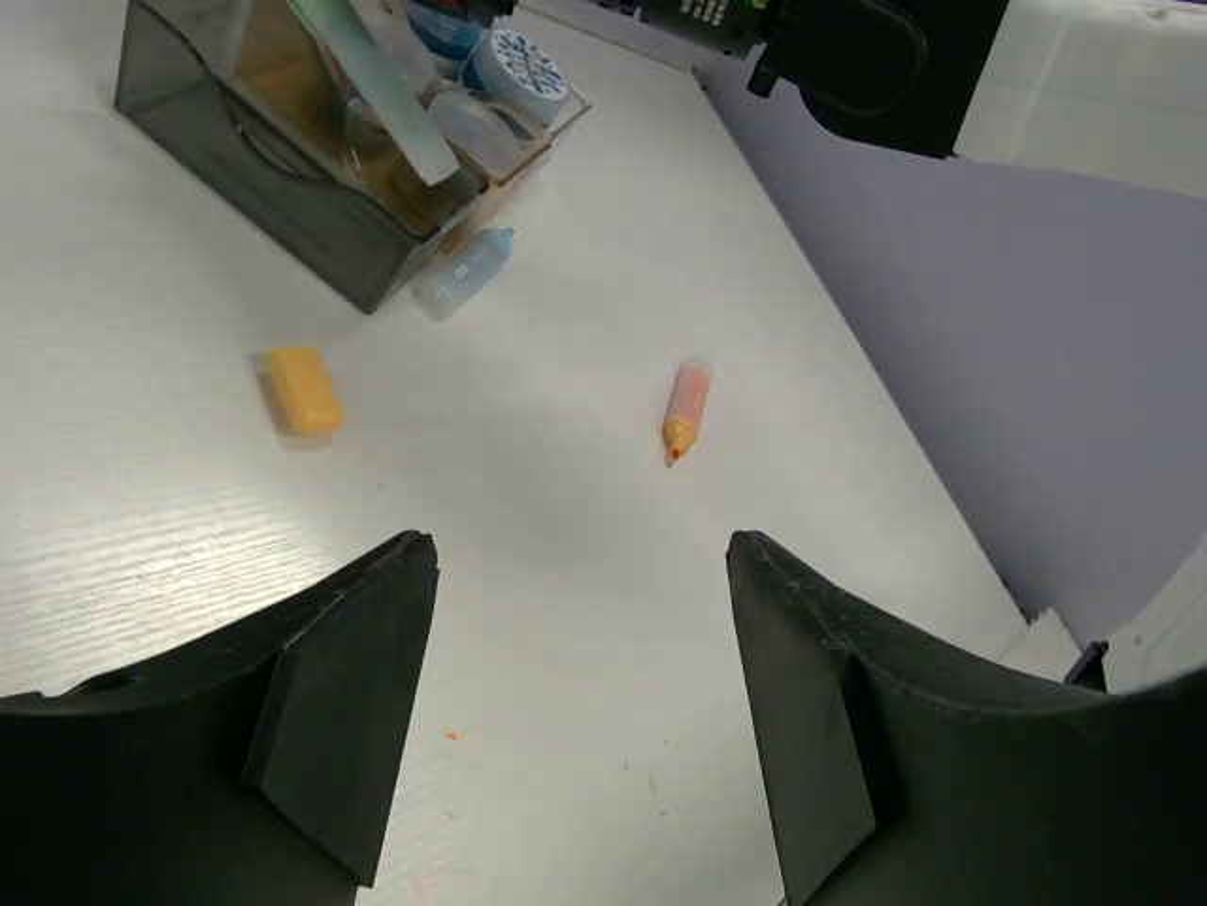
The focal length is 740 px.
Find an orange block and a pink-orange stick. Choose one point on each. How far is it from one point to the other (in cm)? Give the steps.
Orange block: at (304, 391), depth ≈ 32.3 cm
Pink-orange stick: at (683, 408), depth ≈ 50.0 cm
Gap across the image ≈ 18.4 cm
Depth gap = 50.0 − 32.3 = 17.7 cm
Distance = √(gap across the image² + depth gap²) = √(18.4² + 17.7²) = 25.5 cm
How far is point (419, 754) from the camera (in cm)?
29.5
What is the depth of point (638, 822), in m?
0.340
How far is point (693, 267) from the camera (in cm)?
62.8
